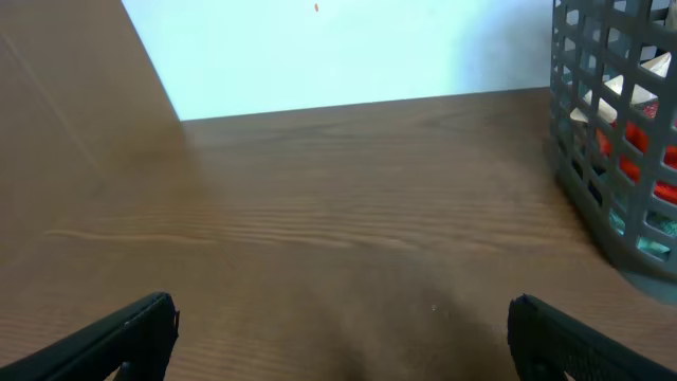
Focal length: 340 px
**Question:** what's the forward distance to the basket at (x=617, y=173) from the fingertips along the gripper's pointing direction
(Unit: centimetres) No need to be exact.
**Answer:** 14cm

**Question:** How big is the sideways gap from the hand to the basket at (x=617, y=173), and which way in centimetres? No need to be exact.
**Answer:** right 19cm

